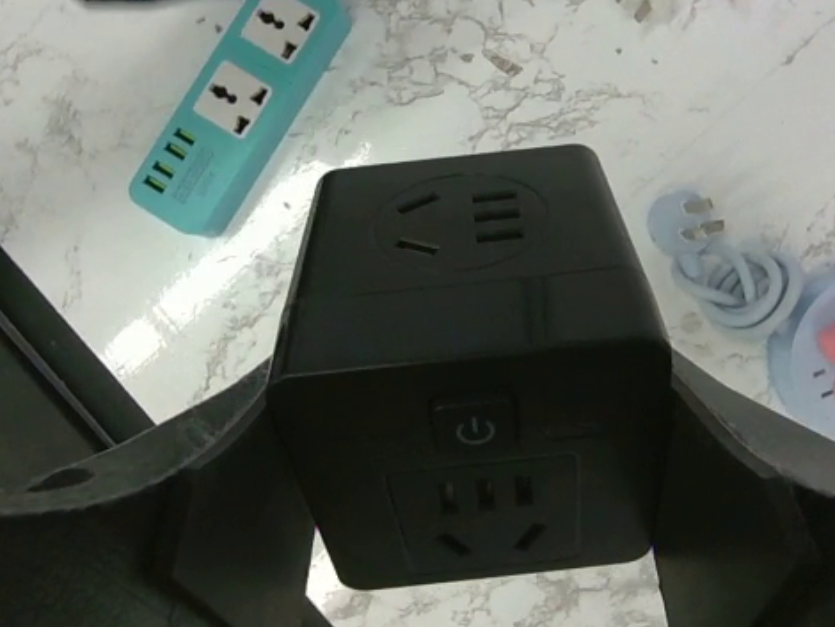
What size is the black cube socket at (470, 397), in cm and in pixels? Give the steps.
Physical size ≈ 7.9 cm
Endpoints: (445, 158), (490, 575)
Apparent size = √((490 - 445)² + (575 - 158)²) = 419 px
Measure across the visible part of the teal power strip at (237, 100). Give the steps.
Physical size ≈ 5.6 cm
Endpoints: (197, 75), (286, 131)
Apparent size = √((286 - 197)² + (131 - 75)²) = 105 px
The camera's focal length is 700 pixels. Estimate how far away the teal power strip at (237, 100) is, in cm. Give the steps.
Depth = focal length × physical size / apparent size = 700 × 5.6 / 105 = 37.3 cm
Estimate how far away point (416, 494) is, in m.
0.111
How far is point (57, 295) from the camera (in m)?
0.411
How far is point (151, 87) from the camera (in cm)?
41.5
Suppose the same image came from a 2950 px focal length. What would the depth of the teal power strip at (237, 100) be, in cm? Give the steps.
Depth = focal length × physical size / apparent size = 2950 × 5.6 / 105 = 157.3 cm
